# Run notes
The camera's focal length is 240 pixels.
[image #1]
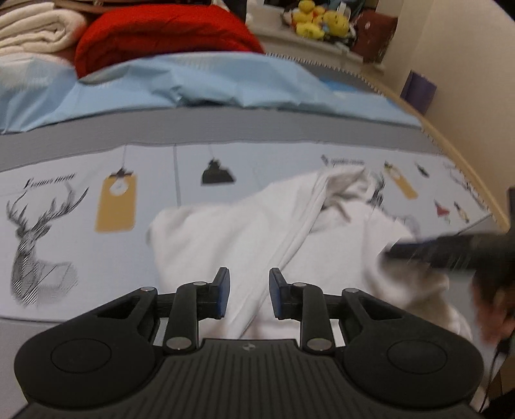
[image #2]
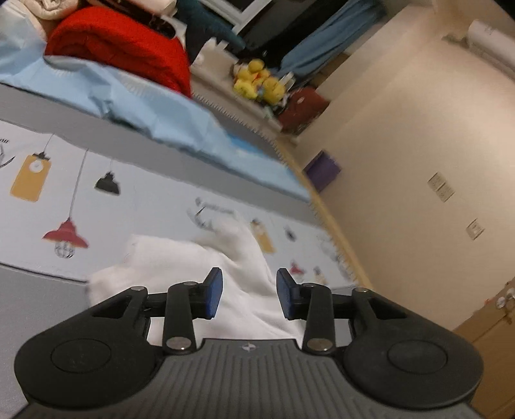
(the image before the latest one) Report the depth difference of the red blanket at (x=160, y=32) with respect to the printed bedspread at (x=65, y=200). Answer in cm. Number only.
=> 9.8
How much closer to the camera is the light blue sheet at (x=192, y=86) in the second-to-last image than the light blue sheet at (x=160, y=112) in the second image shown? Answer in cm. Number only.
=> 16.0
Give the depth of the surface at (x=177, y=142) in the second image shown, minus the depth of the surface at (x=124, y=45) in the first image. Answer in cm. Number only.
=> 28.4
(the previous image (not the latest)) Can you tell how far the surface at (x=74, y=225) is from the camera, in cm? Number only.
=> 30.3
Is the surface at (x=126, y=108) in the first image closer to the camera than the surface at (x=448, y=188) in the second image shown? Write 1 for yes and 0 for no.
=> 1
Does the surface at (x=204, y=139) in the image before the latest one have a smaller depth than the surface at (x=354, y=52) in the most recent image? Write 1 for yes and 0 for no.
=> 1
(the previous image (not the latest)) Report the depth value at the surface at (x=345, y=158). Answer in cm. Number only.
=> 52.5
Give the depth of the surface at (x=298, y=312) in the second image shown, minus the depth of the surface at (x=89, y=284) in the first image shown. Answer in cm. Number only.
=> -16.5
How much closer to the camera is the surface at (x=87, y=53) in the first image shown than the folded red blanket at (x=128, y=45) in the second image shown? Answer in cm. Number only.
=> 9.4
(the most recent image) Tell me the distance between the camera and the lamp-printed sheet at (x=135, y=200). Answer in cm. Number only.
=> 46.5
